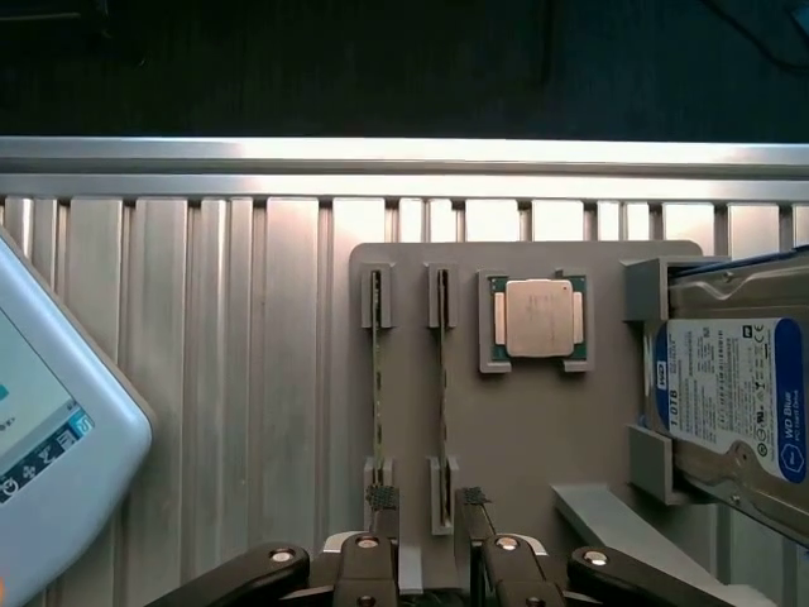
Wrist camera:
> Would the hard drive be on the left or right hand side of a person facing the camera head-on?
Left.
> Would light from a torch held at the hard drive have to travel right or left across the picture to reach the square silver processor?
Left.
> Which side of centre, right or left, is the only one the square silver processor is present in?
Right.
